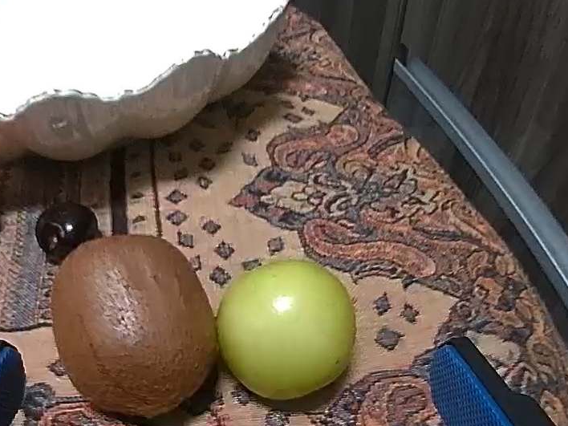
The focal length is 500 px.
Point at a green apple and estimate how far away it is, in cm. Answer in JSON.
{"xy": [288, 320], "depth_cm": 14.9}
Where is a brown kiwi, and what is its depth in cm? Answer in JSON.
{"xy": [136, 342], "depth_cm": 14.0}
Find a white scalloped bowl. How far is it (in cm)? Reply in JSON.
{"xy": [74, 52], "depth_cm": 35.0}
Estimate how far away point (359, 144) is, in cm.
27.8
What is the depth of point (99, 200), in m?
0.24
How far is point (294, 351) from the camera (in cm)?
14.7
